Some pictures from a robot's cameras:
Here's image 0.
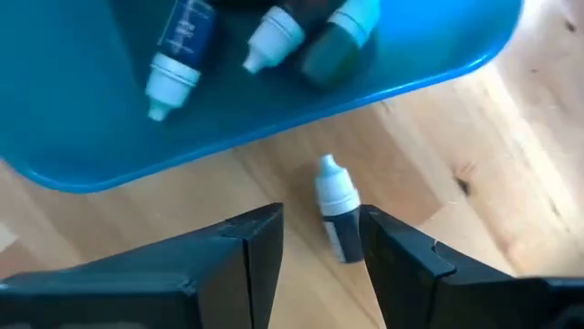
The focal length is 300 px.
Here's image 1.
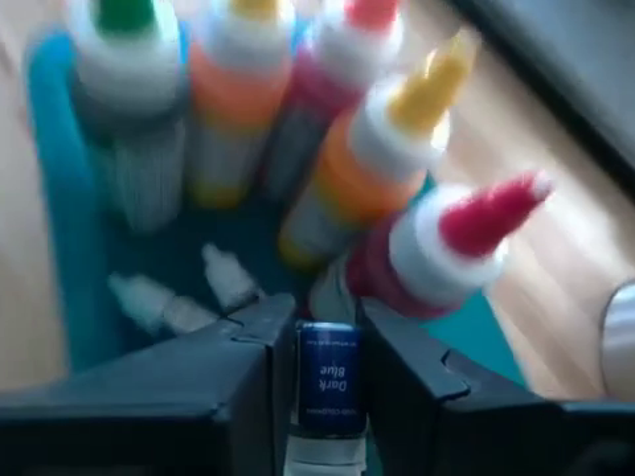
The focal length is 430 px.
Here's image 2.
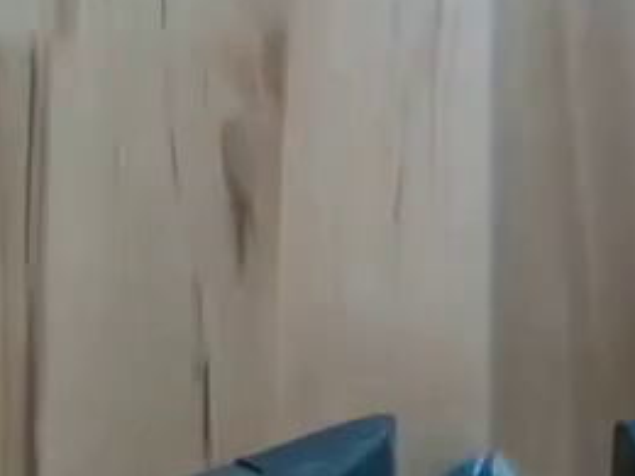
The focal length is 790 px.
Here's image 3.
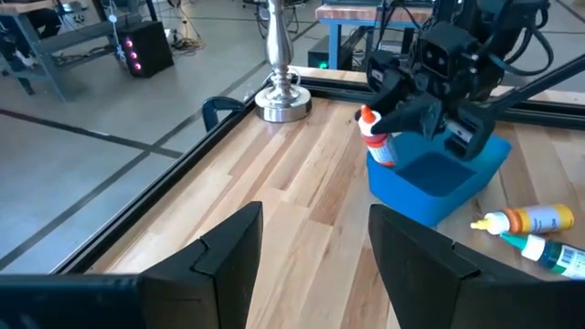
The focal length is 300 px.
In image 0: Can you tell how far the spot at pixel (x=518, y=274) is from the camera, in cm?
~16.7 cm.
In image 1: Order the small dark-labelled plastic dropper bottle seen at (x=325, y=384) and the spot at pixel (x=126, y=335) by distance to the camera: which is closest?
The small dark-labelled plastic dropper bottle seen at (x=325, y=384).
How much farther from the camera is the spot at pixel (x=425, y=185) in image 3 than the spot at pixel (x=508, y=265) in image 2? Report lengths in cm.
30.2 cm.
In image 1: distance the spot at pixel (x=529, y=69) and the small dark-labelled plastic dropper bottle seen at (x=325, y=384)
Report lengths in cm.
~30.7 cm.
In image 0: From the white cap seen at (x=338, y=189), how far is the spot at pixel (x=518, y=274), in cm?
~12.4 cm.
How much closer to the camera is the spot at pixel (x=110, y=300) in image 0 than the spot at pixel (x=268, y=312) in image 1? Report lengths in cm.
5.5 cm.
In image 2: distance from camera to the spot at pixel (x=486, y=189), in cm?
~17.2 cm.
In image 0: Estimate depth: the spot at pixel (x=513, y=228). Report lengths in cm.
~16.2 cm.
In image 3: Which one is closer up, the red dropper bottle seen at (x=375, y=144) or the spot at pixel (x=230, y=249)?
The spot at pixel (x=230, y=249).
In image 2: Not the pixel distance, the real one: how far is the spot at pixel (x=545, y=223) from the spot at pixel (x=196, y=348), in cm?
~7.9 cm.
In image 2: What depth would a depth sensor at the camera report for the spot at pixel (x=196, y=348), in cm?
~16.8 cm.
